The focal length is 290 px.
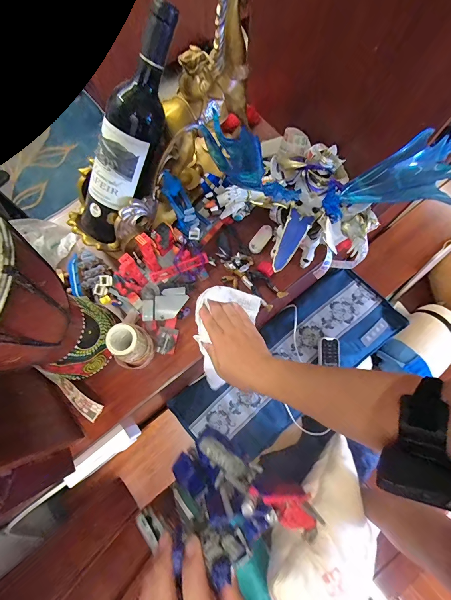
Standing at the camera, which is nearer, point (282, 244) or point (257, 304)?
point (282, 244)

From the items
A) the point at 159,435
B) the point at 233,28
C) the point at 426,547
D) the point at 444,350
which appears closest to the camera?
the point at 233,28

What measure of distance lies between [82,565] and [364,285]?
89.4 centimetres

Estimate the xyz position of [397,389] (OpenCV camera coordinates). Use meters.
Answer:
(0.171, 0.090, 0.300)

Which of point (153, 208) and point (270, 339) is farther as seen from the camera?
point (270, 339)

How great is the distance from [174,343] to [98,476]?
46.5 cm

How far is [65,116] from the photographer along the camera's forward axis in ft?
5.424

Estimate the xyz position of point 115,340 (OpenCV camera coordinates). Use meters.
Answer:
(-0.162, 0.060, 0.423)

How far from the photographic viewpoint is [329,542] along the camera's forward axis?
2.047ft

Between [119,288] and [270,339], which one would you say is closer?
[119,288]

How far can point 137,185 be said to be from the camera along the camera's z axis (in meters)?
0.421

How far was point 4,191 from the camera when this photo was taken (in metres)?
1.639

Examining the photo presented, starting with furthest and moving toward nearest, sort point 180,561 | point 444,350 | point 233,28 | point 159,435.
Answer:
point 444,350
point 159,435
point 233,28
point 180,561

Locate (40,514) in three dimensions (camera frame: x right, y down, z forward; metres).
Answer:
(-0.424, 0.493, 0.641)

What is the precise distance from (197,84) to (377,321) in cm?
68.7

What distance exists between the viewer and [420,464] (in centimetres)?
26.3

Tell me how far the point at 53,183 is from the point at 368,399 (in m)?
1.968

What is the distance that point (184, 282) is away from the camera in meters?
0.493

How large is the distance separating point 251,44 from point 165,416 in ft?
2.566

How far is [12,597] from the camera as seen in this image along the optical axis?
16.31 inches

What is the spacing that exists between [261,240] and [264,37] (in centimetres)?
32.0

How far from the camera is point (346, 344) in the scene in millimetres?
769

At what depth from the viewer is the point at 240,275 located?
487mm
